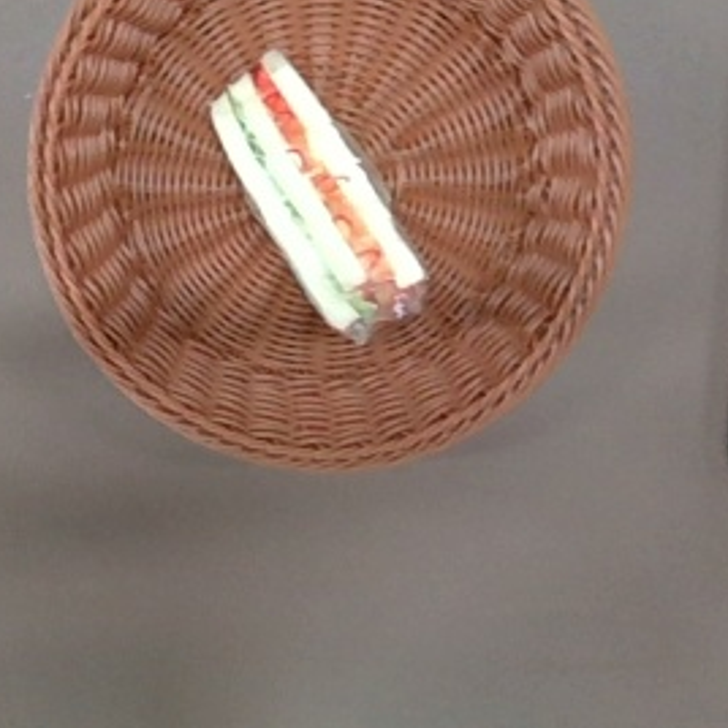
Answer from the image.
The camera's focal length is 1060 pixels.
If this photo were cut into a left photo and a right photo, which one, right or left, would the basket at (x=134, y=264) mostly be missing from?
right
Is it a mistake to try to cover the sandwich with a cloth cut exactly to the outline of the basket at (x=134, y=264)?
no
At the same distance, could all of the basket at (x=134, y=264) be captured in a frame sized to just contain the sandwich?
no
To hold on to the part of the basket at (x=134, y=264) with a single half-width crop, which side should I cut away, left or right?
right
